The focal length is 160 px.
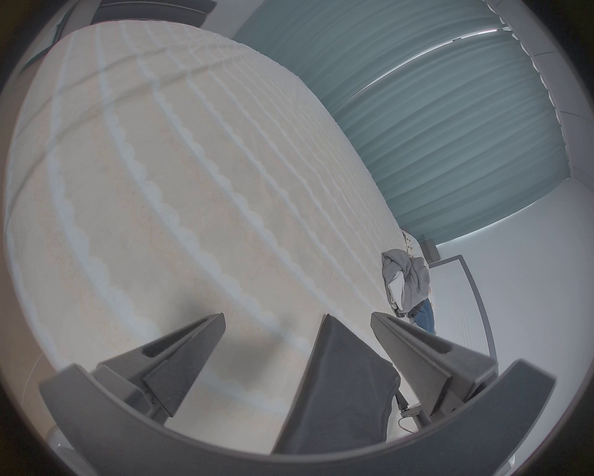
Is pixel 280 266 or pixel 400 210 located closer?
pixel 280 266

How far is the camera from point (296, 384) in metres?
0.14

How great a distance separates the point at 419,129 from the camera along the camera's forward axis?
97.5 centimetres

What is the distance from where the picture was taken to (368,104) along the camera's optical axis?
1.06 m

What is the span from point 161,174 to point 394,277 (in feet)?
1.93

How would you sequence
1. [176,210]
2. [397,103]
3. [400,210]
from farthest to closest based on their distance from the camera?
[400,210], [397,103], [176,210]

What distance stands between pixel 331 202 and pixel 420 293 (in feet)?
1.35

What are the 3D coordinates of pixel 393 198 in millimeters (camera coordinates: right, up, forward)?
(956, 391, 1406)

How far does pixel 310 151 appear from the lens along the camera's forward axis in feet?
1.28

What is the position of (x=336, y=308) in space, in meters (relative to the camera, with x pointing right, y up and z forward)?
(0.065, -0.112, 0.242)

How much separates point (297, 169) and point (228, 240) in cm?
21.6

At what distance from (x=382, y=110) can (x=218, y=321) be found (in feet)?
5.49

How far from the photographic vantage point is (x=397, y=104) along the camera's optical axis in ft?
3.11

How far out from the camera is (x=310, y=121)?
522 millimetres

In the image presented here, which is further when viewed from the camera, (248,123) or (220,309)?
(248,123)

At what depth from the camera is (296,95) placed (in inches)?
22.15

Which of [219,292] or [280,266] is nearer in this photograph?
[219,292]

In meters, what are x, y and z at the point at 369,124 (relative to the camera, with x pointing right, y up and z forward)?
(0.645, 0.995, 1.151)

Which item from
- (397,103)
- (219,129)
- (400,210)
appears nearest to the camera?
(219,129)

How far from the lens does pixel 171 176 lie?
130 mm

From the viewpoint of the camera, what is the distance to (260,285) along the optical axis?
0.541 feet

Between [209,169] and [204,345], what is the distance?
0.576 ft

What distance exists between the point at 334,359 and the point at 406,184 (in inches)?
63.59
